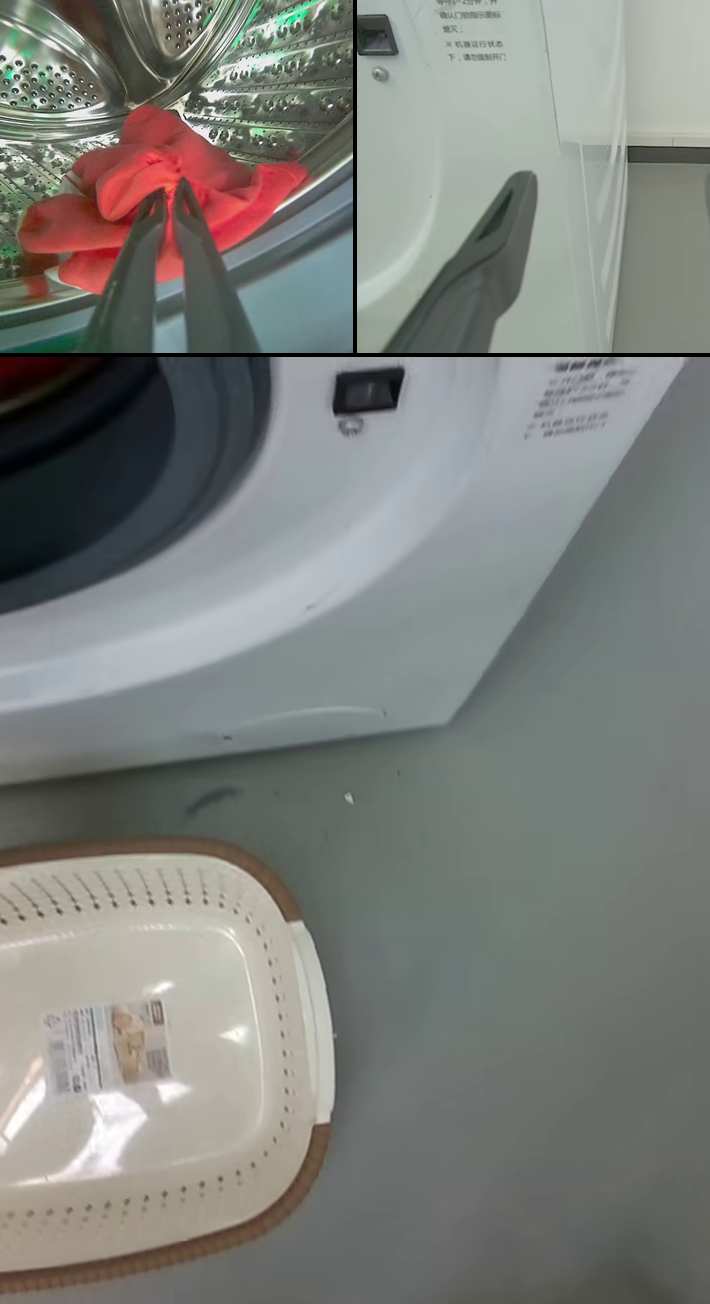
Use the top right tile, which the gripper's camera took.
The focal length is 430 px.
Going straight from the surface at (534, 342) to the surface at (541, 171) covers 17 cm.
For the surface at (400, 29) versus the surface at (407, 258), closer to the camera is the surface at (400, 29).
Of the surface at (534, 342) and the surface at (541, 171), the one farther from the camera is the surface at (534, 342).
The surface at (361, 265) and the surface at (407, 258) sit about 6 cm from each other.
The real-world distance between the surface at (400, 29) and the surface at (641, 146) is approximately 72 cm.
The surface at (361, 265) lies at roughly 37 cm from the camera.
